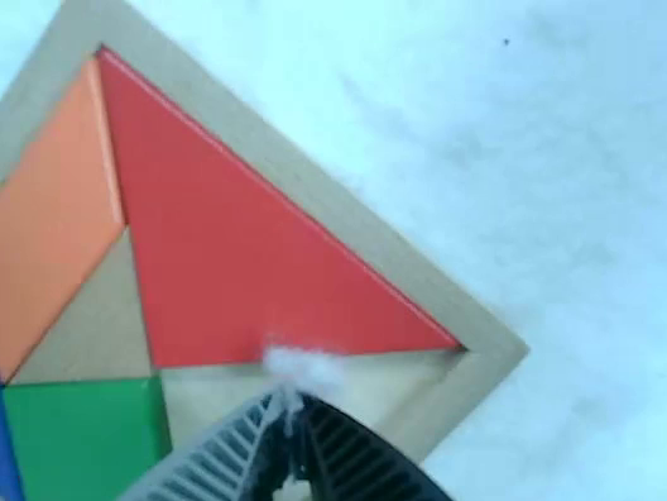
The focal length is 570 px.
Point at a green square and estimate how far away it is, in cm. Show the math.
Location: (82, 437)
Endpoints: (14, 455), (170, 445)
Apparent size = √((170 − 14)² + (455 − 445)²) = 156 px
Physical size ≈ 4.0 cm
Distance = focal length × physical size ÷ apparent size = 570 × 4.0 ÷ 156 = 14.6 cm
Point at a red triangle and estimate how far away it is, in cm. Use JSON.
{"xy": [248, 252], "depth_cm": 12.6}
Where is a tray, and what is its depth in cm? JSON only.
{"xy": [492, 343], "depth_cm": 12.6}
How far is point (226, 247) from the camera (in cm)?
12.6
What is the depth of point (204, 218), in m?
0.125
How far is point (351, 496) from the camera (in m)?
0.096
